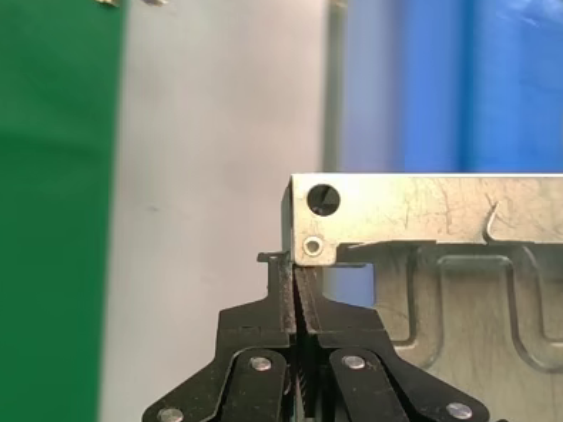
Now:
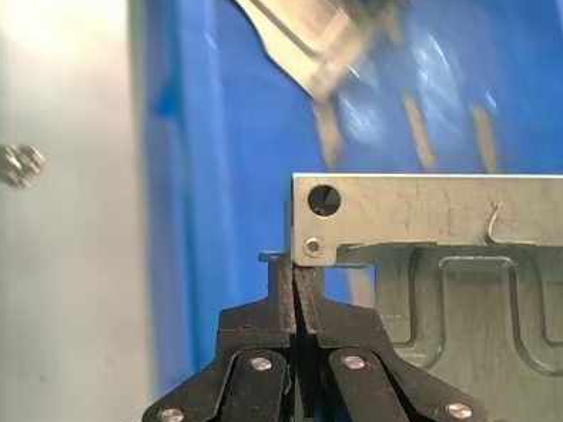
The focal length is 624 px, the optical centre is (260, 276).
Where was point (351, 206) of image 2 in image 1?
moved
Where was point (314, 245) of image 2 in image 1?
moved
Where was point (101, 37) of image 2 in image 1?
out of view
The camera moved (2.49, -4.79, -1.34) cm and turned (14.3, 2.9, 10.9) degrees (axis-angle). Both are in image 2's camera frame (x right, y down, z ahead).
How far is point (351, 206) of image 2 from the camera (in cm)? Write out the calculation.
Match in image 1: it moved, so can't triangulate
Depth ~ 16.3 cm
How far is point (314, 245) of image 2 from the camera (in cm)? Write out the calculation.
Match in image 1: it moved, so can't triangulate
Depth ~ 16.0 cm
